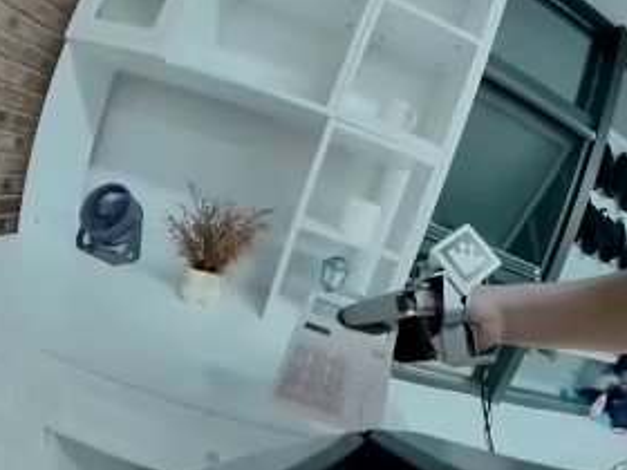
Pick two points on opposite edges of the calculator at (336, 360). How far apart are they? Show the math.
Real span ≈ 11.8 cm
Edges: (288, 344), (388, 377)
Span in the image = √((388 - 288)² + (377 - 344)²) = 105 px
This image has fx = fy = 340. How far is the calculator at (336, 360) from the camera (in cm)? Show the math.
Depth = focal length × real span / span in the image = 340 × 11.8 / 105 = 38.2 cm
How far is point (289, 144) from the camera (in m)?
0.978
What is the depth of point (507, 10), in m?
1.389
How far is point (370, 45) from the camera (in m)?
0.912
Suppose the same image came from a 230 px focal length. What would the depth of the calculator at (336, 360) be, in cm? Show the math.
Depth = focal length × real span / span in the image = 230 × 11.8 / 105 = 25.8 cm
